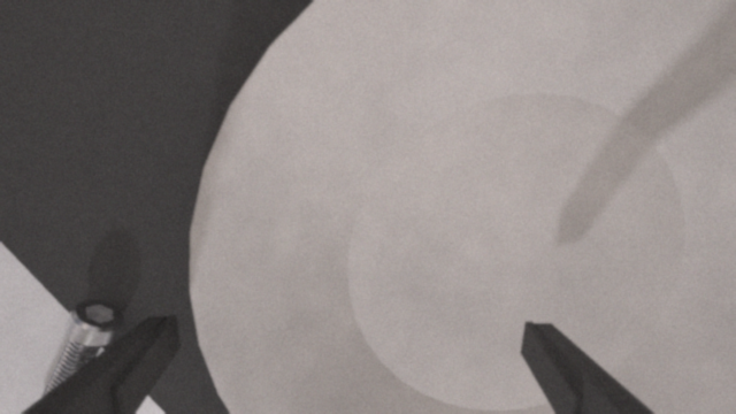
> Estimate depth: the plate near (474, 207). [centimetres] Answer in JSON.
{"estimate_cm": 11.0}
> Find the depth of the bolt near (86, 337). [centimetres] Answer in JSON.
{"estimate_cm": 10.5}
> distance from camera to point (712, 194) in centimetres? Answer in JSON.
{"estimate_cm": 10.9}
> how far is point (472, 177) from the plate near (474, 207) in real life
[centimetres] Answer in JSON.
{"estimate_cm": 0.8}
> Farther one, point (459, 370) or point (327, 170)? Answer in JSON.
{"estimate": "point (459, 370)"}
